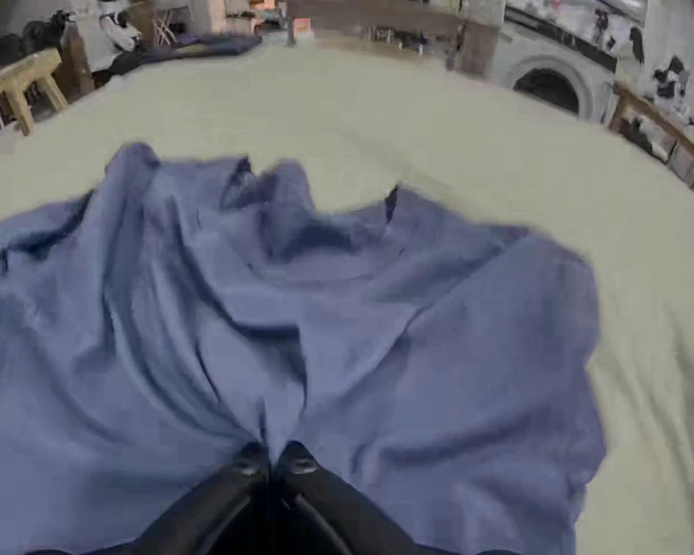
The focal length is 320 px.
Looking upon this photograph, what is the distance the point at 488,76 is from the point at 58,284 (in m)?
1.51

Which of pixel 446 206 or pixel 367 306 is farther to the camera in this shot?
pixel 446 206

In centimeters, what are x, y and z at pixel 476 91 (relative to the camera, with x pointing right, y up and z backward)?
(31.2, 41.6, -64.1)

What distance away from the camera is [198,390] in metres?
0.15

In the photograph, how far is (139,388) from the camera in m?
0.14

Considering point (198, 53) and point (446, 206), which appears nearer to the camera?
point (446, 206)

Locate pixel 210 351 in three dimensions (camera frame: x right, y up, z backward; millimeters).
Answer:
(-72, -40, -160)

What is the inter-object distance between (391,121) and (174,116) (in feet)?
0.91

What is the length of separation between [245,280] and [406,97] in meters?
0.44

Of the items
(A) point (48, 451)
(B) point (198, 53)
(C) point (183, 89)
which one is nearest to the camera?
(A) point (48, 451)

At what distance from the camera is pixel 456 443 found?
0.16 meters

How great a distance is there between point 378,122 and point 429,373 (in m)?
0.31

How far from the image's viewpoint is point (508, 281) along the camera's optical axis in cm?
22.2

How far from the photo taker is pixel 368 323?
0.19 meters

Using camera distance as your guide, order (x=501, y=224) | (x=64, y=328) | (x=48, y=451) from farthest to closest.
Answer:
(x=501, y=224), (x=64, y=328), (x=48, y=451)

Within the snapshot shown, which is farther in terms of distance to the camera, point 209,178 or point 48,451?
point 209,178

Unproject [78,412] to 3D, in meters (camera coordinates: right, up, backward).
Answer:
(-0.146, -0.076, -0.126)

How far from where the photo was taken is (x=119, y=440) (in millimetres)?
126

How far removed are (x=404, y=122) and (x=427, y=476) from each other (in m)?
0.39

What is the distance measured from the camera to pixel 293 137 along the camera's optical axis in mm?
318

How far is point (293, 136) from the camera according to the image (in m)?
0.32

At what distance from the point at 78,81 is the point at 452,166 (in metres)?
4.73

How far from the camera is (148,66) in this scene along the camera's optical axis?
1.863 ft
